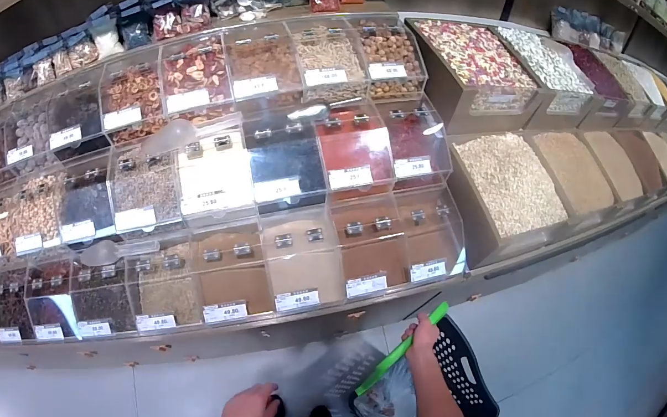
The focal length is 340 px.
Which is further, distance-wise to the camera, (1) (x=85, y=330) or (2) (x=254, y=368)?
(2) (x=254, y=368)

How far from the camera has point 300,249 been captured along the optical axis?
77.3 cm

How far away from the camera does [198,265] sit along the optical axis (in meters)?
0.768

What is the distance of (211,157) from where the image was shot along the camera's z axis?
29.88 inches

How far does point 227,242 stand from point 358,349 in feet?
3.063

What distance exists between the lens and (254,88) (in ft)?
2.478

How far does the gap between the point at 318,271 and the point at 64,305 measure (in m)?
0.662

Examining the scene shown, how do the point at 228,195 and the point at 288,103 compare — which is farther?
the point at 288,103

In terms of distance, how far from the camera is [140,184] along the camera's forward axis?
0.712m

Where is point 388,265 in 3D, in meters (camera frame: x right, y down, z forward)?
(0.145, 0.144, 0.870)

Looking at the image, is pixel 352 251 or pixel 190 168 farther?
pixel 352 251

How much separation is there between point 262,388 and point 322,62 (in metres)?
0.758

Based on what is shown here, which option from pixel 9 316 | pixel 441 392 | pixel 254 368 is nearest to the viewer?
pixel 441 392

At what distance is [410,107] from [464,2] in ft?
1.847

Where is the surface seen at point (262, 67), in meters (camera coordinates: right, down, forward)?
(-0.168, -0.369, 0.817)

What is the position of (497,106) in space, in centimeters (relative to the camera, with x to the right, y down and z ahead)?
(48.1, -28.9, 86.2)

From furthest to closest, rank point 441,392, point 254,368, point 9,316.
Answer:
point 254,368
point 9,316
point 441,392

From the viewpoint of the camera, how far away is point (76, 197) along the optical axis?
668 millimetres

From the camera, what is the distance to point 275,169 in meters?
0.756

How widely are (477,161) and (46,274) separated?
124.6 centimetres

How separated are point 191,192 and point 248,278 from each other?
0.244 metres

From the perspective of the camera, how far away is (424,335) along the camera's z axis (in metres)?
0.648

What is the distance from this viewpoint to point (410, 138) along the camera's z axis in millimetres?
961
